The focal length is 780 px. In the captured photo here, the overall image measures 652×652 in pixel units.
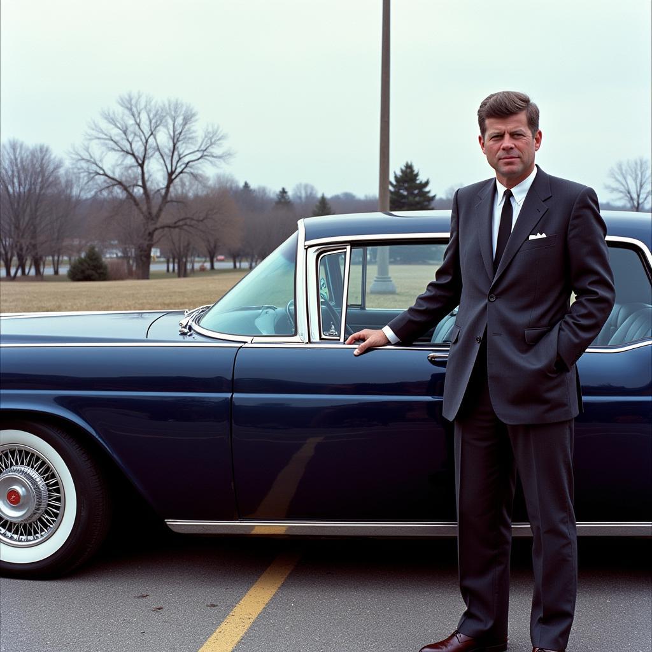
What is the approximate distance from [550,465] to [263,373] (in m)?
1.20

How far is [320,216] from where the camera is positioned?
3.73 meters

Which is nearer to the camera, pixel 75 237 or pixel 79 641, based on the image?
pixel 79 641

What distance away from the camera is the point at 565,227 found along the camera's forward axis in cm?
245

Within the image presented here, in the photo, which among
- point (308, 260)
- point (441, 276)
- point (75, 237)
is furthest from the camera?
point (75, 237)

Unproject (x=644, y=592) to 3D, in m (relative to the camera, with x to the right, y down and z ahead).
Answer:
(1.34, 1.12, 3.29)

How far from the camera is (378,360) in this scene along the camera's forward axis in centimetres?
315

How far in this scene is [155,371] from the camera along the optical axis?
10.7ft

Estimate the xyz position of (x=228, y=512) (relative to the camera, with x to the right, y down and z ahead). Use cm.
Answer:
(-40, 77, 323)

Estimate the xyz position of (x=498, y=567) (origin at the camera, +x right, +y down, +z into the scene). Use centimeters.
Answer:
(60, 84, 271)

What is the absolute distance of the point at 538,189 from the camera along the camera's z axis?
2.50m

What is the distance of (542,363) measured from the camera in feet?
8.01

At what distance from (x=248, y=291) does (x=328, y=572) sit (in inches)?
51.8

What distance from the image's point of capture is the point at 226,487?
3195 mm

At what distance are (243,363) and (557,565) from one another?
1426mm

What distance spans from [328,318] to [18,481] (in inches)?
59.9

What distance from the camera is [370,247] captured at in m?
3.39

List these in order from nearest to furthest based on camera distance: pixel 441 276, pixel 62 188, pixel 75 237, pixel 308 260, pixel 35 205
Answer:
pixel 441 276
pixel 308 260
pixel 35 205
pixel 62 188
pixel 75 237

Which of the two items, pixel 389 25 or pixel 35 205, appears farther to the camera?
pixel 35 205

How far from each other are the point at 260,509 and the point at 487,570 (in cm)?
97

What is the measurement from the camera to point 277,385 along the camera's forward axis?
3.16 metres

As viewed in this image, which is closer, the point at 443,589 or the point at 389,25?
the point at 443,589

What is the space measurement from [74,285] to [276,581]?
1255 inches
